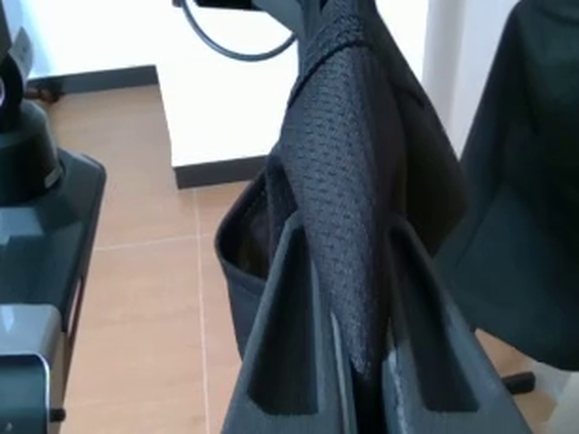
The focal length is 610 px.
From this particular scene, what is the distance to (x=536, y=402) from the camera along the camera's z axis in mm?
1330

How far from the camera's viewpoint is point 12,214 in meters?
0.54

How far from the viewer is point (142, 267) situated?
1.73 m

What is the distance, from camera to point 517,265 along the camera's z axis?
711 millimetres

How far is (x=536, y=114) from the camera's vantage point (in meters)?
0.57

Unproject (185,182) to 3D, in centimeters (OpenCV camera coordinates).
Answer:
(-34.5, -11.4, 202.4)

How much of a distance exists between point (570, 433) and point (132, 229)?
1.31 m

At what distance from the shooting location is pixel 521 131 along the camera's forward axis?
612mm

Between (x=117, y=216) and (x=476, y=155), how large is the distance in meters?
1.45

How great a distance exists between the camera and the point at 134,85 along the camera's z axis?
261.0 centimetres

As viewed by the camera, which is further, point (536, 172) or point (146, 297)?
point (146, 297)

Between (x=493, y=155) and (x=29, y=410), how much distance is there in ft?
1.66

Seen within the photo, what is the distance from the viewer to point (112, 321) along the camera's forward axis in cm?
156.9

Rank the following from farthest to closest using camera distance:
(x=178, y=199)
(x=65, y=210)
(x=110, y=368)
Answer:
(x=178, y=199) > (x=110, y=368) > (x=65, y=210)

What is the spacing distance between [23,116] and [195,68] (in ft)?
4.48

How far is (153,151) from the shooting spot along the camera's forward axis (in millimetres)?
2207

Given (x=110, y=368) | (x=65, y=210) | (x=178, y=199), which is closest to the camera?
(x=65, y=210)

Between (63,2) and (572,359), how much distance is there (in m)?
2.27

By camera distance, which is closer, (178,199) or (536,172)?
(536,172)

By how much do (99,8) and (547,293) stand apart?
219.2 centimetres

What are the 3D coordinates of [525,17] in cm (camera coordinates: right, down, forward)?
(21.4, -18.1, 55.7)

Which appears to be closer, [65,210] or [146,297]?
[65,210]

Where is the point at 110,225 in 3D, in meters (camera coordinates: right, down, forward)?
(-0.554, 0.028, 1.879)
